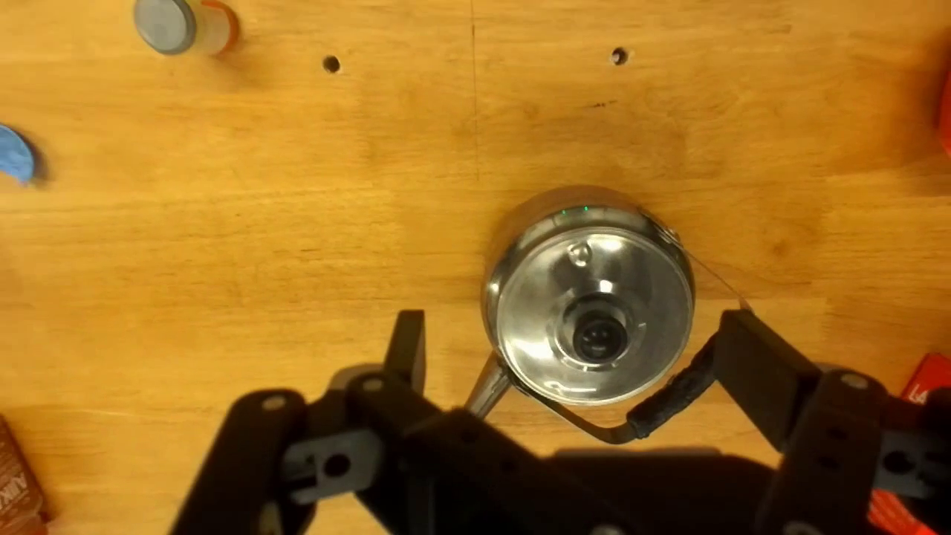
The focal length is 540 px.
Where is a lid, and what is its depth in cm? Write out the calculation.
Location: (592, 309)
Edge pixels: (583, 404), (604, 206)
Size in pixels = √((604 - 583)² + (404 - 206)²) = 199 px
Actual size ≈ 10.0 cm
Depth = focal length × actual size / size in pixels = 540 × 10.0 / 199 = 27.1 cm
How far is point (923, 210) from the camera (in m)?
0.311
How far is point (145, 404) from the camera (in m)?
0.385
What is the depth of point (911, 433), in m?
0.110
